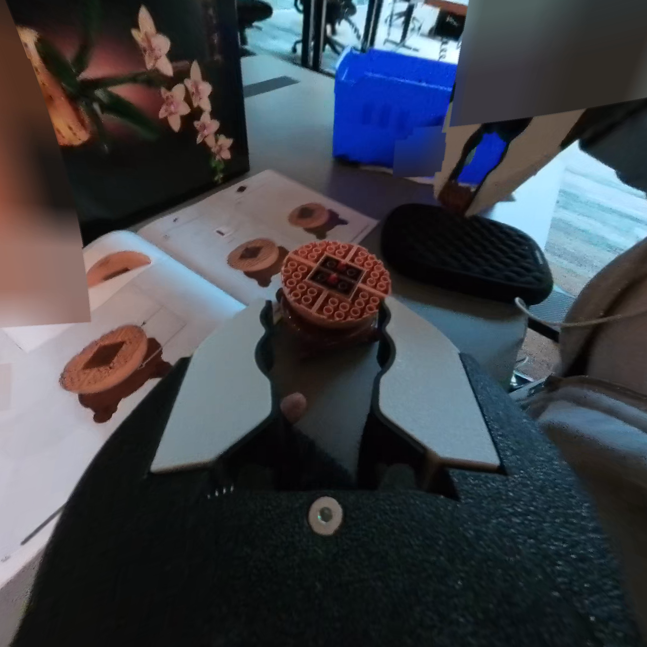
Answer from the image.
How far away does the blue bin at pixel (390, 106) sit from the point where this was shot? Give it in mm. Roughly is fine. Around 348 millimetres.
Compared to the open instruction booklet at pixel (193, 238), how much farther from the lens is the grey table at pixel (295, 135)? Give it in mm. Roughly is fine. Close to 173 millimetres.
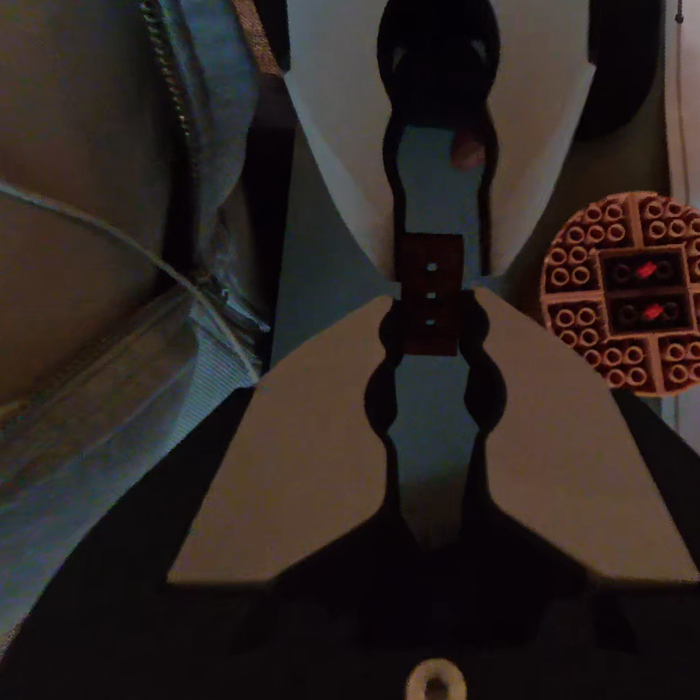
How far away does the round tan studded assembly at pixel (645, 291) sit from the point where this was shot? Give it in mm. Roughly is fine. Around 176 millimetres.
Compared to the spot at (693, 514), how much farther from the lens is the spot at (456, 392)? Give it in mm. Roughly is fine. Close to 173 millimetres.
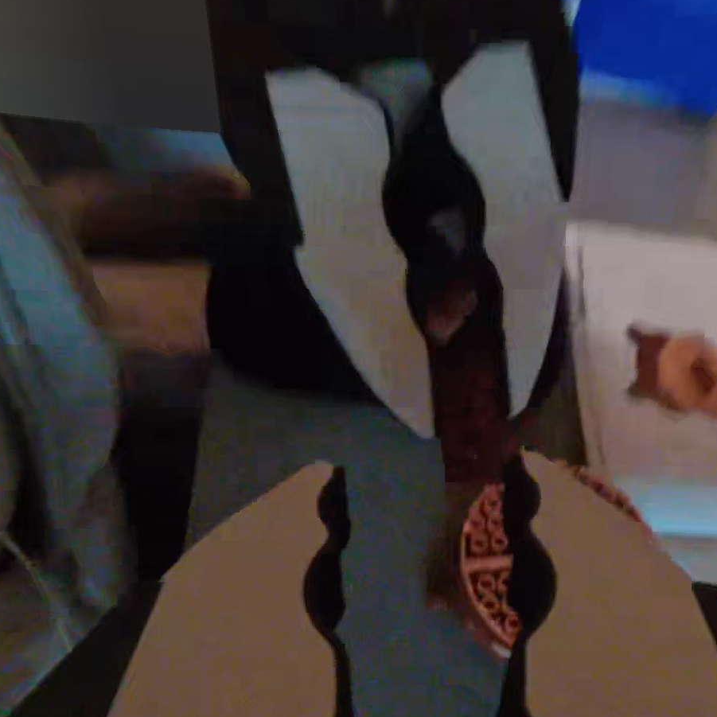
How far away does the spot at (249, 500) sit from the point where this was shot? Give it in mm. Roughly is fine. Around 296 millimetres.
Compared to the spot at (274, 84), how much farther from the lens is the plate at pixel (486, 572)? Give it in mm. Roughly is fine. Close to 48 millimetres.
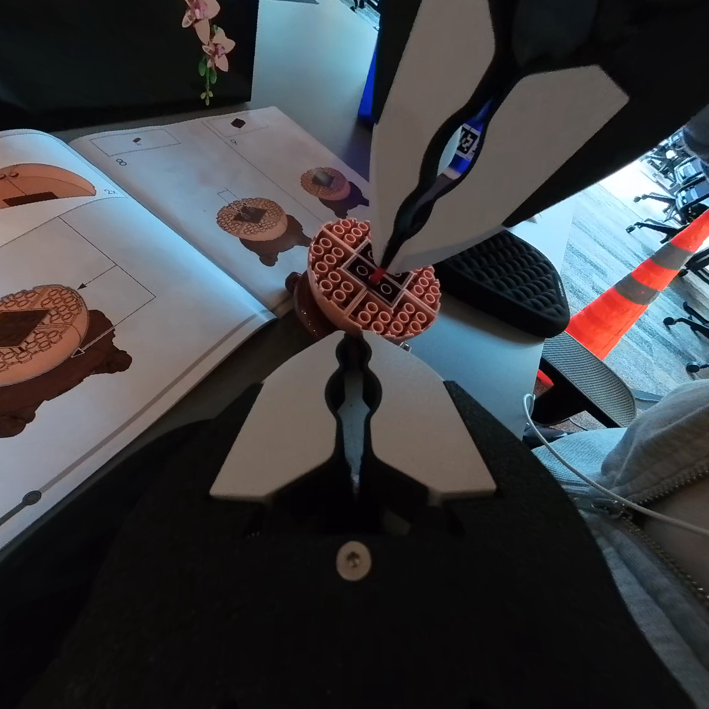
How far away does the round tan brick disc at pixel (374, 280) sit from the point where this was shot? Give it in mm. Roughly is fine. Around 154 millimetres.
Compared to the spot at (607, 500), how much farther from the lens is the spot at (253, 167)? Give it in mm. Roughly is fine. Close to 87 millimetres.
